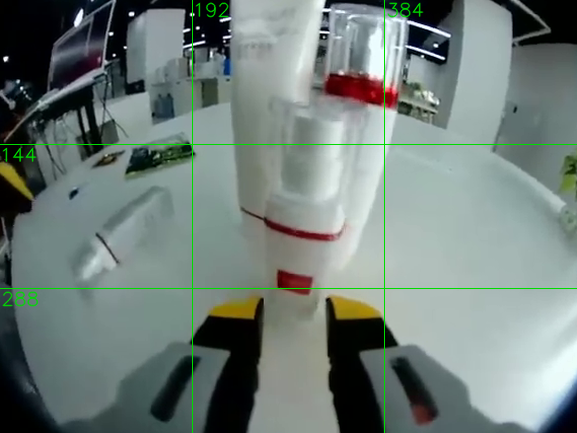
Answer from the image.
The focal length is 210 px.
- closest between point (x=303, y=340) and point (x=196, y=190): point (x=303, y=340)
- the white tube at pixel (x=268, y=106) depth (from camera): 98 millimetres
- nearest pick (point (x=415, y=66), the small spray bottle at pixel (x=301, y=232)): the small spray bottle at pixel (x=301, y=232)
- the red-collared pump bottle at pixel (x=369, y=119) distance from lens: 82 millimetres
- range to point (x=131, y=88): 2811 millimetres
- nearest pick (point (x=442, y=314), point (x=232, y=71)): point (x=232, y=71)
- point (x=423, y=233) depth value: 197 millimetres
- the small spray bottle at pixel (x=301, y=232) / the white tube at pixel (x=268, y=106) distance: 70 millimetres
